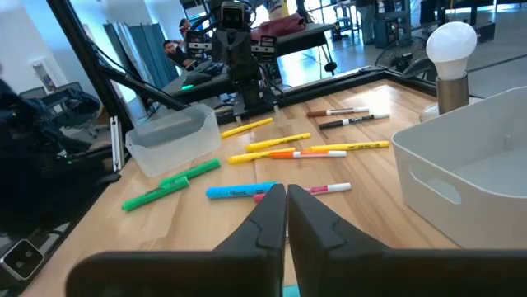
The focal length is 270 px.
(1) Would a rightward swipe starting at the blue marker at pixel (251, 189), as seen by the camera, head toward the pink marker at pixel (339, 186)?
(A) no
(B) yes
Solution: B
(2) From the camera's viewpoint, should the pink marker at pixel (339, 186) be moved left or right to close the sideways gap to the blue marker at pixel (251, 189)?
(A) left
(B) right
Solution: A
